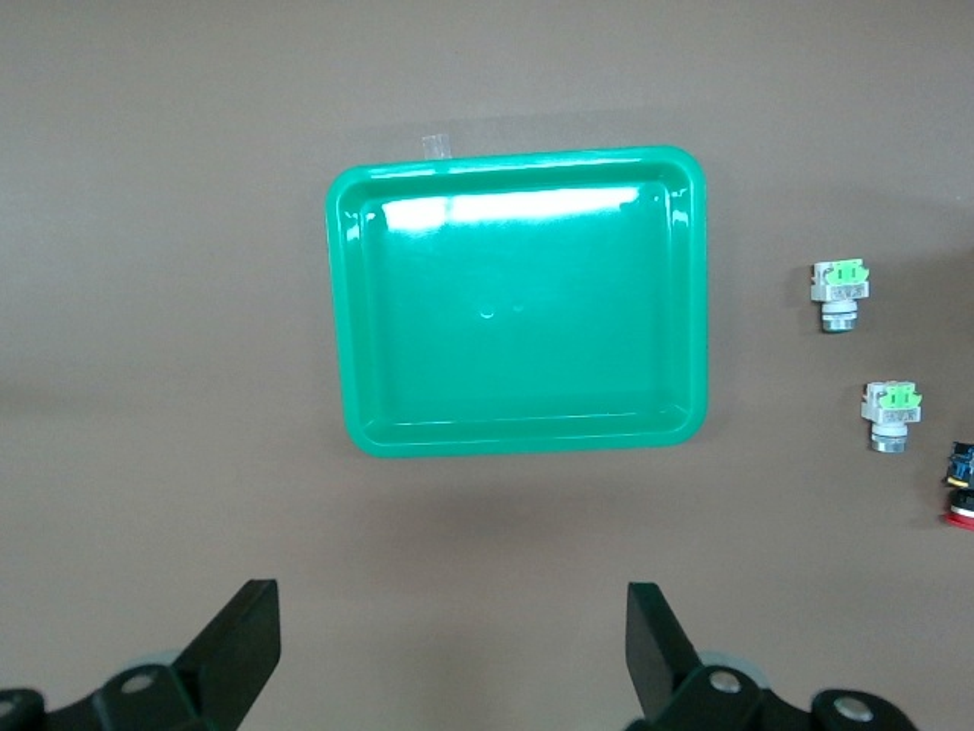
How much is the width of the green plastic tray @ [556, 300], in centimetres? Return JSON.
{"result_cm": 32.6}
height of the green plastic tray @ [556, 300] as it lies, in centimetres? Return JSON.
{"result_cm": 3.7}
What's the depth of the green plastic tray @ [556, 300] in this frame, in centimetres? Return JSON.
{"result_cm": 55.1}
